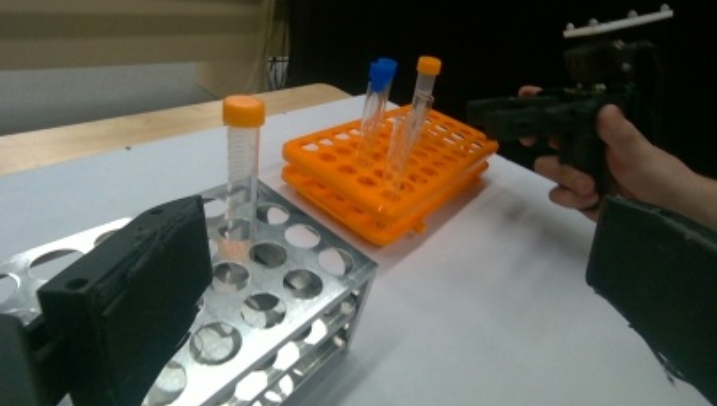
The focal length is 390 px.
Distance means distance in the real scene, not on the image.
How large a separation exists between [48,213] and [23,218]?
0.045 ft

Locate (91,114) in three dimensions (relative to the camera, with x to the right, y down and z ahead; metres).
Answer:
(-1.196, -0.397, 1.700)

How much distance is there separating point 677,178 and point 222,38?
68.52 inches

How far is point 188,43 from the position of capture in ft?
5.15

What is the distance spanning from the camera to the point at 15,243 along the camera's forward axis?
0.803 ft

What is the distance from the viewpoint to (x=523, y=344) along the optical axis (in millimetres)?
274

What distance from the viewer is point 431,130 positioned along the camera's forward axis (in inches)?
17.35

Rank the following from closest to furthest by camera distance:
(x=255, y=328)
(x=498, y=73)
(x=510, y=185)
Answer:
(x=255, y=328) < (x=510, y=185) < (x=498, y=73)

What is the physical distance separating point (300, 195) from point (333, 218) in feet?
0.14

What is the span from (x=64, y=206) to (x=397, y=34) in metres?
1.19

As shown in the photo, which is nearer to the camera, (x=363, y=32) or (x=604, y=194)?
(x=604, y=194)

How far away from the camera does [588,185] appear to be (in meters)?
0.33

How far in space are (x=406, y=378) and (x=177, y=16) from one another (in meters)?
1.66

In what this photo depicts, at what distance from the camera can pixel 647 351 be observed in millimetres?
293

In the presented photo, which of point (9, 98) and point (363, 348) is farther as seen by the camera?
point (9, 98)

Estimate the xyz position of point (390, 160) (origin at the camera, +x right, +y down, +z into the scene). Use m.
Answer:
(0.023, -0.031, 0.283)

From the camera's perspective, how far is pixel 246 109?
7.34 inches

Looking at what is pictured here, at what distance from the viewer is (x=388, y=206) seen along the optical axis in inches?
11.46

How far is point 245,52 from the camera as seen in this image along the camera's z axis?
1.78 m

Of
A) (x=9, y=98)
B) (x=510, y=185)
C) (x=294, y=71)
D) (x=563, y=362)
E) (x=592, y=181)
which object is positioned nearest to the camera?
(x=563, y=362)

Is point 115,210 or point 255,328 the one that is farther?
point 115,210

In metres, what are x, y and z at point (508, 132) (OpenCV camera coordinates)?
(0.128, -0.060, 0.327)

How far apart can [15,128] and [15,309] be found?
1.86 meters
